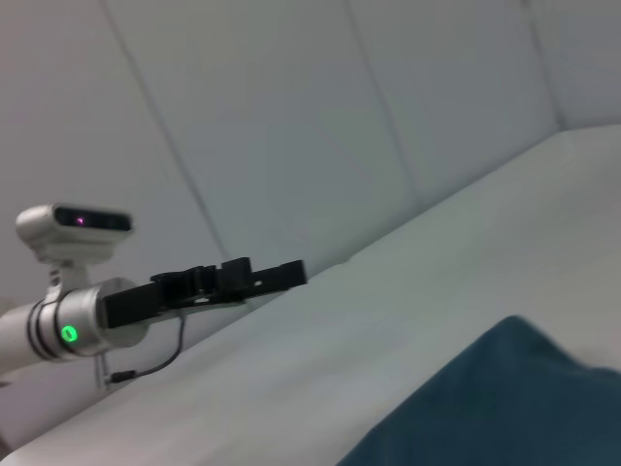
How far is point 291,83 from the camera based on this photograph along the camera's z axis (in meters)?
0.977

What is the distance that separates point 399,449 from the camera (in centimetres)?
46.2

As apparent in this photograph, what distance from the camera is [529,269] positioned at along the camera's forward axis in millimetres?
686

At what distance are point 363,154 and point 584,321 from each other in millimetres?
576

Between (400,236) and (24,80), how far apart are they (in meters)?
0.612

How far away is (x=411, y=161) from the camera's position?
1.091 meters

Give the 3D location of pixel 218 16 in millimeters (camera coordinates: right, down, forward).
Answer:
(-150, -339, 916)

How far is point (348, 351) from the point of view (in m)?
0.671

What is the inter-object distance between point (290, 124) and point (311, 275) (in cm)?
25.7

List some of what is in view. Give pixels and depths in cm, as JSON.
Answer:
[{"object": "blue shirt", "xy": [505, 409], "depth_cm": 45.8}]

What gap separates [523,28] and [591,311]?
77.7 centimetres

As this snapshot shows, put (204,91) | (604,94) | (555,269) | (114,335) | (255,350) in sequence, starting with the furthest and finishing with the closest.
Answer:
(604,94) → (204,91) → (255,350) → (555,269) → (114,335)

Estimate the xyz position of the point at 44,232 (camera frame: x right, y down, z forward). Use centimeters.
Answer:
(-21.6, -0.3, 47.2)

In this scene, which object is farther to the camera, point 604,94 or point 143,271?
point 604,94

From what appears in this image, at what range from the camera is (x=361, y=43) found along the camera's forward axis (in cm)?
102.7

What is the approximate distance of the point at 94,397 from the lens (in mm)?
860

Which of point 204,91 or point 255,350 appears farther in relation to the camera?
point 204,91

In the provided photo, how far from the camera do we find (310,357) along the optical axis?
2.291 ft
